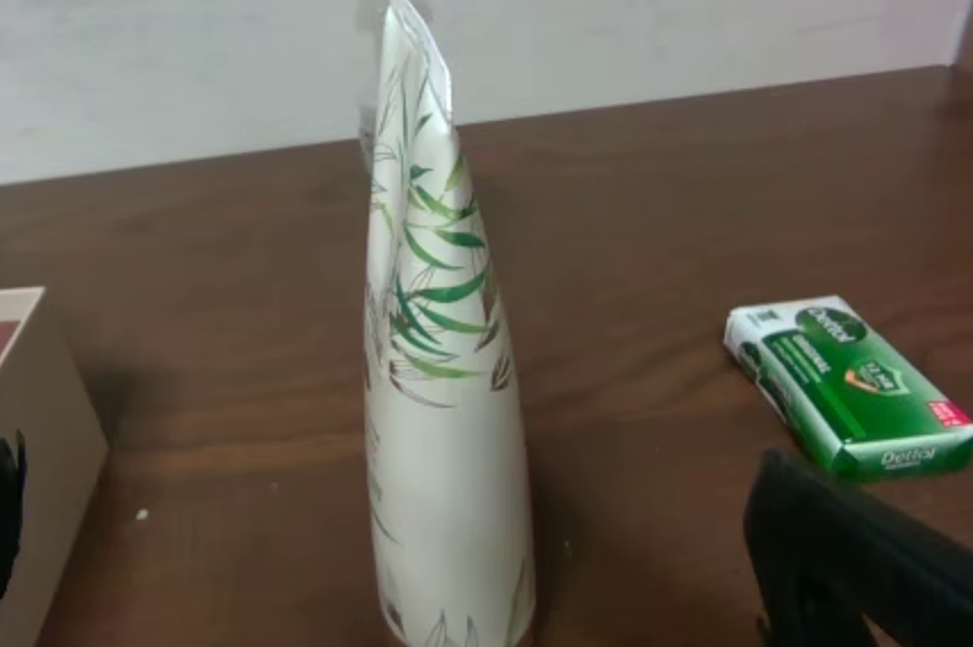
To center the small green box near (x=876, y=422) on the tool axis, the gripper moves 18.4 cm right and 10.7 cm down.
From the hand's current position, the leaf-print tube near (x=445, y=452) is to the right.
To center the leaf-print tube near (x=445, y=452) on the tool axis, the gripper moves 1.5 cm right and 5.1 cm down.
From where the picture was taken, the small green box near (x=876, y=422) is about 27.4 cm away.
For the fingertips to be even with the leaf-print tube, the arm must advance 6.9 cm.
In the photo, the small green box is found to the right of the gripper.
